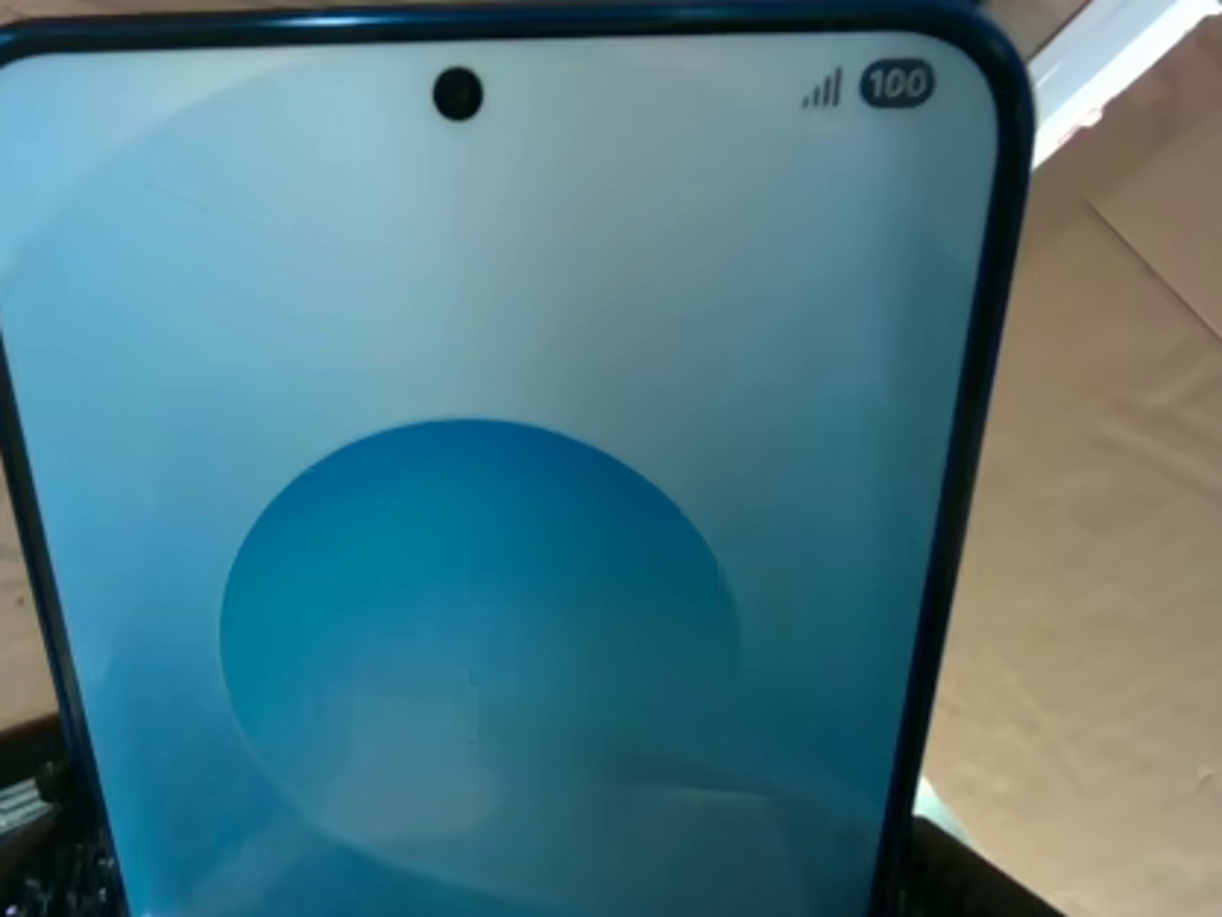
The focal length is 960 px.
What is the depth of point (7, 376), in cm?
6.9
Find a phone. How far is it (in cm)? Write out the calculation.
Pixel: (487, 297)
Edges: (21, 538), (961, 526)
Size in the image = √((961 - 21)² + (538 - 526)²) = 940 px
Real size ≈ 7.2 cm
Depth = focal length × real size / size in the image = 960 × 7.2 / 940 = 7.4 cm
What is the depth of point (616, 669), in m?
0.08
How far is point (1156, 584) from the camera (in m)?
0.77
